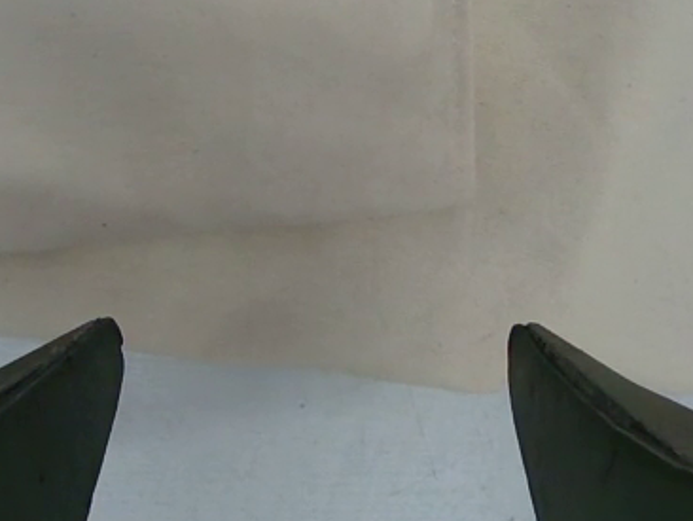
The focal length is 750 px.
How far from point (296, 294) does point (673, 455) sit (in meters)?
0.168

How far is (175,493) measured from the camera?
248mm

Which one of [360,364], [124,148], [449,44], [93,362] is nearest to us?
[93,362]

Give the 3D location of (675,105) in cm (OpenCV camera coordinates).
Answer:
(11.0, -5.2, 24.7)

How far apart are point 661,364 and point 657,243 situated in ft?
0.150

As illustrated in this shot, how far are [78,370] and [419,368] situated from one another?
16.2 cm

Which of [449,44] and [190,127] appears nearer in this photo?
[190,127]

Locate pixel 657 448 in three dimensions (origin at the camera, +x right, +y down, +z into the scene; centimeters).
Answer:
(3.5, 2.1, 8.5)

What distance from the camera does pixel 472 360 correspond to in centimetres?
27.4

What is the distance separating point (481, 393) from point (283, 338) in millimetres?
85

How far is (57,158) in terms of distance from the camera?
0.656 ft

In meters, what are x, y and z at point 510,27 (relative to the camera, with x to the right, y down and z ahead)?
(0.052, -0.075, 0.237)

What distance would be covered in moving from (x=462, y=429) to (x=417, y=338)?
4.8 centimetres

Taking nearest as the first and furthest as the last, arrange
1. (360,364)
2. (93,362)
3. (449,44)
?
1. (93,362)
2. (449,44)
3. (360,364)

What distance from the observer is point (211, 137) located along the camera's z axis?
21.4 cm

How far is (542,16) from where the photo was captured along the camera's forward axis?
0.782 ft

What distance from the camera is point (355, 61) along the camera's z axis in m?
0.223

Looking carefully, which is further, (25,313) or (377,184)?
(377,184)

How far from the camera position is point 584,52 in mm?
239

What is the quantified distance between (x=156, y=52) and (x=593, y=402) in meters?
0.152

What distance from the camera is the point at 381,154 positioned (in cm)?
23.6

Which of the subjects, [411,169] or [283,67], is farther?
[411,169]

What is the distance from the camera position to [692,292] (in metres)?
0.266
